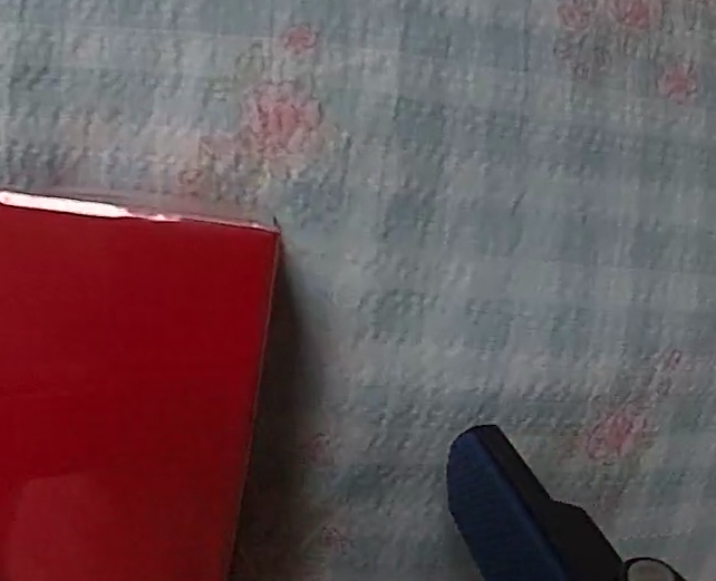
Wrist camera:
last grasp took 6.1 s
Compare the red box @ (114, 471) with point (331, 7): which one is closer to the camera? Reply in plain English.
Comparing the red box @ (114, 471) with point (331, 7), the nearer to the camera is the red box @ (114, 471).
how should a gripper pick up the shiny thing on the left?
grip its edges gently
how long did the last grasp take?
6.1 s
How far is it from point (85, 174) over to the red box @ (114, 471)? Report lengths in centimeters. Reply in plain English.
Measured point to point, point (85, 174) and the red box @ (114, 471) are 5.8 centimeters apart.
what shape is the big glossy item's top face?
looks rectangular
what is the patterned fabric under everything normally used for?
covering a bed or table
